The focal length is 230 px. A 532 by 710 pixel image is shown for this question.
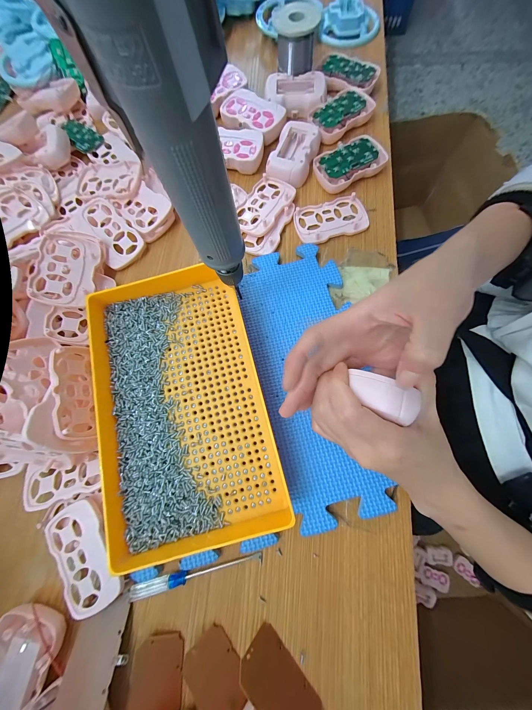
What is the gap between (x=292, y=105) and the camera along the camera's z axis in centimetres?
33.0

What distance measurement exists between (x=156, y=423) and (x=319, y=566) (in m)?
0.198

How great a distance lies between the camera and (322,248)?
0.949 feet

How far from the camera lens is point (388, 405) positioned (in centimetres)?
15.0

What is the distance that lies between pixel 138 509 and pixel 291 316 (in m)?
0.229

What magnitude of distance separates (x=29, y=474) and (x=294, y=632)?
0.282 metres

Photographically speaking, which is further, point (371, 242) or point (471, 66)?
point (471, 66)

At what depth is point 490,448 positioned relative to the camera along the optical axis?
0.252 meters

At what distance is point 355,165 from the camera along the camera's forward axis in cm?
29.6

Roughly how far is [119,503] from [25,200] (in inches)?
14.70

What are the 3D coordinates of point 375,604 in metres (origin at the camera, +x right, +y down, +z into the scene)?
(0.095, 0.216, 0.203)

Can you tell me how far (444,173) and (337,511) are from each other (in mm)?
1351

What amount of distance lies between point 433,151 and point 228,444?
130.2 centimetres

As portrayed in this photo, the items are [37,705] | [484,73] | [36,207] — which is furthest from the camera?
[484,73]

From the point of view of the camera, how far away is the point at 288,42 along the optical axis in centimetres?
30.7

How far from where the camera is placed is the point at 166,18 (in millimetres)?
65

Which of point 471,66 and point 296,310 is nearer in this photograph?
point 296,310

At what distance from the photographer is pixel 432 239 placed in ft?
2.412

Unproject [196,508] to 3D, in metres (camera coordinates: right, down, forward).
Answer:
(-0.061, 0.134, 0.206)

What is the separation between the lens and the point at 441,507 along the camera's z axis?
18.3 centimetres

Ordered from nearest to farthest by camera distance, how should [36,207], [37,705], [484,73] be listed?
[37,705]
[36,207]
[484,73]

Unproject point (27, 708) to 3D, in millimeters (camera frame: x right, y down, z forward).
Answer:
(-186, 276, 183)

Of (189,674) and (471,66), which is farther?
(471,66)
